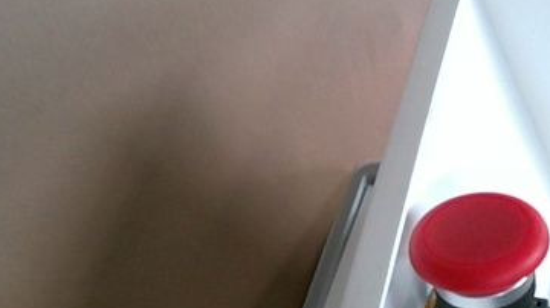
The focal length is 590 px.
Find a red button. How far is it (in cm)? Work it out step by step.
Position in the image: (478, 241)
Opposite edges: (410, 245), (547, 245)
Apparent span = 547 − 410 = 137 px
Actual span ≈ 3.8 cm
Distance = focal length × actual span ÷ apparent span = 590 × 3.8 ÷ 137 = 16.4 cm
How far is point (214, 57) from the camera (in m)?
0.30
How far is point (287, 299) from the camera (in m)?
0.37
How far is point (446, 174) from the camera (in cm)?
21.9
